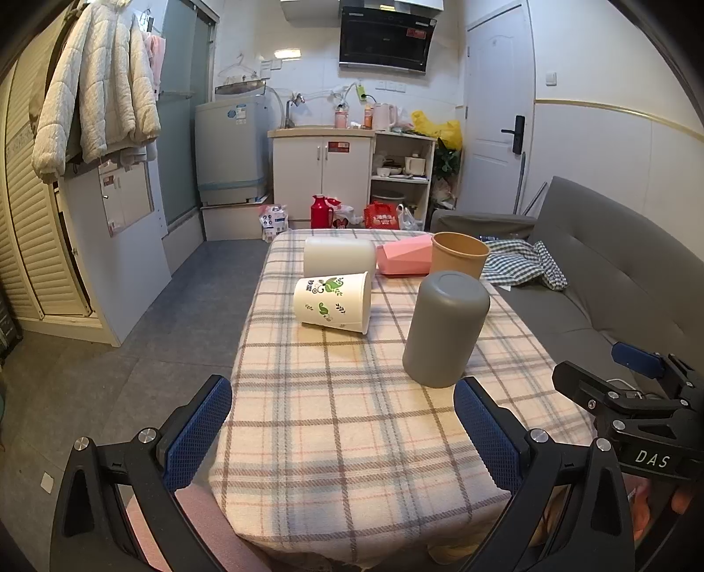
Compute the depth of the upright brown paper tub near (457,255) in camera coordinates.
Depth: 33.0 centimetres.
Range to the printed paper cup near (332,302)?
29.2 centimetres, roughly.
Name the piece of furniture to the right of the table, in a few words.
a grey sofa
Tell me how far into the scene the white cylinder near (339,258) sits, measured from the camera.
37.5 centimetres.
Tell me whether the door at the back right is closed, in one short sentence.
Yes, the door at the back right is closed.
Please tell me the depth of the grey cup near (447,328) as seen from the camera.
It's roughly 21.8 centimetres from the lens.
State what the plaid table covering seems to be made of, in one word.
Fabric
